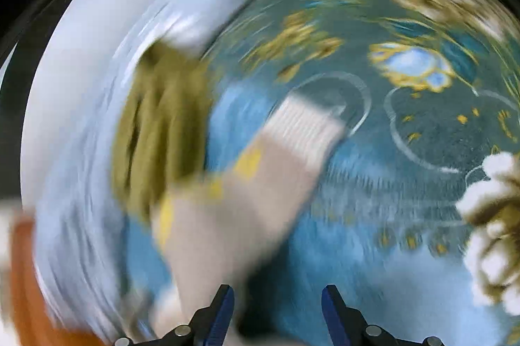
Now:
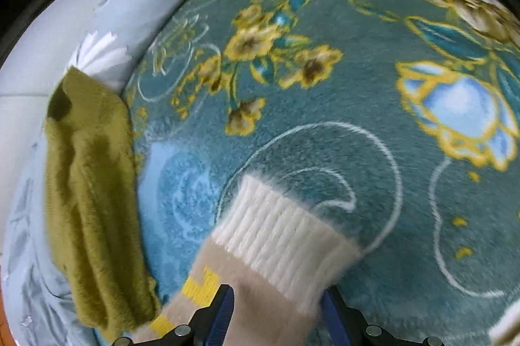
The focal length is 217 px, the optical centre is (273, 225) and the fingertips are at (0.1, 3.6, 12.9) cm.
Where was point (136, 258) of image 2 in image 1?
[199, 159]
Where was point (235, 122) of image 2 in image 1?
[281, 76]
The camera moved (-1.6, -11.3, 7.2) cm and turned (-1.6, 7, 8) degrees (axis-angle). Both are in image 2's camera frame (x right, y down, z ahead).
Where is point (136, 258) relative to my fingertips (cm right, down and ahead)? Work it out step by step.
Same point in image 1: (199, 159)
Lens distortion: too large to triangulate
Depth by eye ≈ 19.3 cm
Right of the camera ≈ -14.3 cm
Down from the camera ≈ 3.4 cm
Offset = (right, down, depth) − fingertips = (-14.3, 3.4, 19.3) − (0.1, 3.6, 12.9) = (-14.4, -0.2, 6.4) cm
Between the fingers? no
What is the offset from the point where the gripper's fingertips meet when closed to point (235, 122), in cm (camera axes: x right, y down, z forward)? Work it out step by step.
Same point in image 1: (281, 76)
Lens distortion: too large to triangulate
Depth by eye ≈ 13.7 cm
Right of the camera ≈ -2.6 cm
Down from the camera ≈ -7.2 cm
Offset = (right, down, depth) − fingertips = (-2.6, -7.2, 13.7) − (0.1, 3.6, 12.9) = (-2.7, -10.8, 0.8) cm
Between the fingers? no
